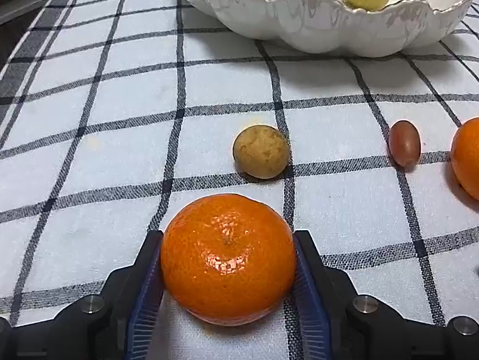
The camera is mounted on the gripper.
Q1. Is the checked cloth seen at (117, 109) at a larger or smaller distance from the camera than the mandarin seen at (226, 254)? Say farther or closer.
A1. Farther.

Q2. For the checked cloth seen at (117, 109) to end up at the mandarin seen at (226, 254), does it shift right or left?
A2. Right.

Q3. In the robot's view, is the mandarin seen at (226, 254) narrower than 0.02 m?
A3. No.

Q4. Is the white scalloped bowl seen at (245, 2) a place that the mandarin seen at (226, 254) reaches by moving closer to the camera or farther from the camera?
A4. Farther.

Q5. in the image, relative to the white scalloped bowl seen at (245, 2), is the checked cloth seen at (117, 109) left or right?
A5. Left.

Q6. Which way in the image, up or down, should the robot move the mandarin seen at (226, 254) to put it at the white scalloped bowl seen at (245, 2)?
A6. Up.

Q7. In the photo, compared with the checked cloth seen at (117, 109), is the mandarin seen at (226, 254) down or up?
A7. Down.

